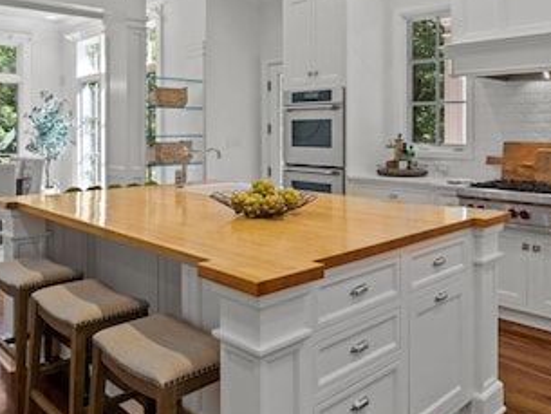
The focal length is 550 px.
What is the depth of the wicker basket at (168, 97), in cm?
551.4
